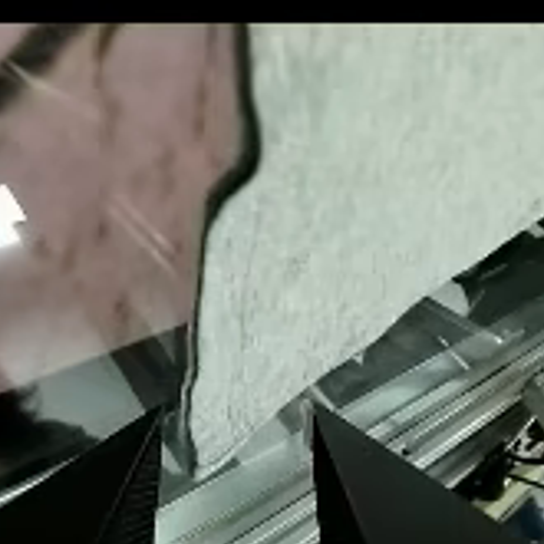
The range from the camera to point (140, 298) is two hundred sixty millimetres.
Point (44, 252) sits two hundred thirteen millimetres from the camera.
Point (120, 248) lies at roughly two hundred thirty-five millimetres from the camera.
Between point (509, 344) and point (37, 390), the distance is three hundred eighty-eight millimetres.
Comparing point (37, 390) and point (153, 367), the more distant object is point (153, 367).
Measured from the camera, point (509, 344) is five hundred fifty-nine millimetres away.
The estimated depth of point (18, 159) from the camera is one hundred eighty-five millimetres.
